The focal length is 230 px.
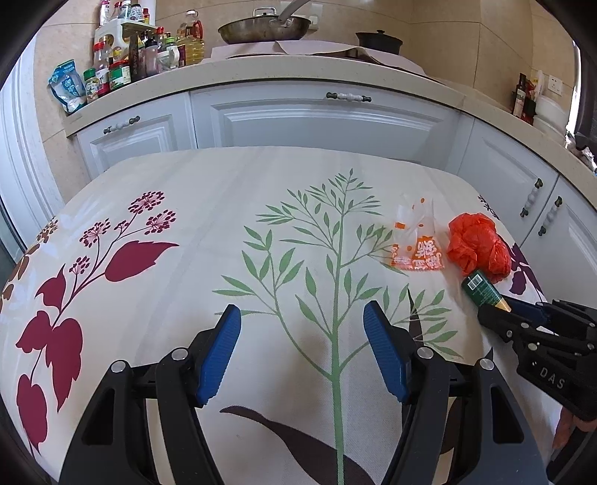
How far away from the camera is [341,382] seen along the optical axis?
4.61 inches

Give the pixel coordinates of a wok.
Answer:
[265, 27]

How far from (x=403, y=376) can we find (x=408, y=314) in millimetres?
95

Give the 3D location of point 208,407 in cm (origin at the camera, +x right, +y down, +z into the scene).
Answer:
(-5.4, 9.0, 10.1)

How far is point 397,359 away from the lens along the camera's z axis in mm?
73

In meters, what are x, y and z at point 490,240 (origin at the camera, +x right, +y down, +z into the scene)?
(0.168, -0.009, 0.153)

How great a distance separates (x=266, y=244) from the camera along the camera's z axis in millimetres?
197

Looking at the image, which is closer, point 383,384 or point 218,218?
point 383,384

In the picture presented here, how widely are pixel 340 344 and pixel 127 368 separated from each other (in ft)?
0.39

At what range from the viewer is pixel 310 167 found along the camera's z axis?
12.33 inches

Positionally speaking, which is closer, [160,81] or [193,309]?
[193,309]

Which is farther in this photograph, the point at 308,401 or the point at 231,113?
the point at 231,113

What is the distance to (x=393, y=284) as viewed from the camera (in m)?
0.17

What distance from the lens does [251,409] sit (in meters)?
0.10

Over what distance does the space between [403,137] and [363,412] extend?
70.6 centimetres

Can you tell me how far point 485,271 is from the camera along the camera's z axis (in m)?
0.15

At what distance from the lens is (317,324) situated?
0.477ft

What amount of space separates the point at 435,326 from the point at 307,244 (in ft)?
0.41
